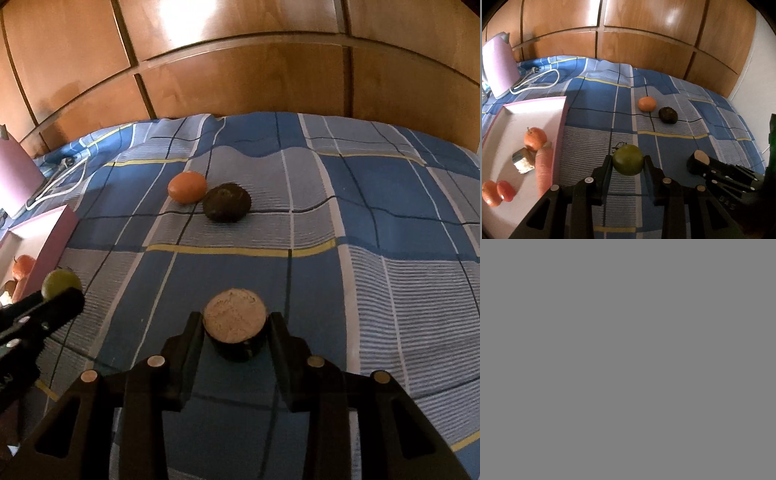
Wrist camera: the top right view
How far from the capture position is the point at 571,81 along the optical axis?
0.263 meters

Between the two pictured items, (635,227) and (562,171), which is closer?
(635,227)

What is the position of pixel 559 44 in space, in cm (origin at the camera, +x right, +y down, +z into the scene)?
(-26.9, -30.1, 32.2)

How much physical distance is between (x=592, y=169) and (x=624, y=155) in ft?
0.213

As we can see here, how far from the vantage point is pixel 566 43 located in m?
0.327

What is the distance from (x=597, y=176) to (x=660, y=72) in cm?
46.6

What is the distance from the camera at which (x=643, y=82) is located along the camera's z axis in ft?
1.020

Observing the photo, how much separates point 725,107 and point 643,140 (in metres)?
0.450

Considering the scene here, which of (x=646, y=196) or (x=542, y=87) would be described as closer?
(x=646, y=196)

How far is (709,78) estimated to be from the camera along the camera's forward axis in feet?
1.470

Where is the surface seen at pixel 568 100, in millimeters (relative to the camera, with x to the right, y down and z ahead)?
(-135, -45, 232)

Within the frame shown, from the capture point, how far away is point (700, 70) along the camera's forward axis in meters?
0.424

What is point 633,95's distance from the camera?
287 millimetres

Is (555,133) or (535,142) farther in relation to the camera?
(555,133)

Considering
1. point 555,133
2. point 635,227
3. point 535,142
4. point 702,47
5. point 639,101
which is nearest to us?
point 635,227

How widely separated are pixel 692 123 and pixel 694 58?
0.338 meters

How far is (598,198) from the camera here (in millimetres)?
60

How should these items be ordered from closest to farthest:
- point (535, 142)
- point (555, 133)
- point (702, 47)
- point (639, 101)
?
point (535, 142), point (555, 133), point (639, 101), point (702, 47)

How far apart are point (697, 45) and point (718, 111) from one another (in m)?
0.285

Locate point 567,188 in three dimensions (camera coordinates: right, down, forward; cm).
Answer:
(-4.6, 5.1, 6.5)

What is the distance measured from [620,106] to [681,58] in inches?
14.20

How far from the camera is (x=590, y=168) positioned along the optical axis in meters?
0.138

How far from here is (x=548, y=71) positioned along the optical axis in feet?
1.083
